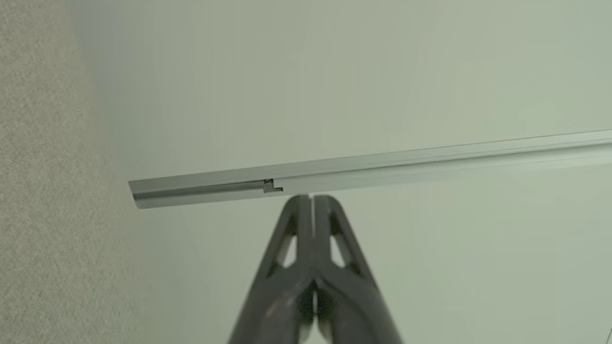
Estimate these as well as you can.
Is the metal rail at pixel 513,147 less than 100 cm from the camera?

Yes.

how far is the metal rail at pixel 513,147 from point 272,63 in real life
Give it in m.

Roughly 0.308 m.

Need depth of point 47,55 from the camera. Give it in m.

Roughly 0.296 m.

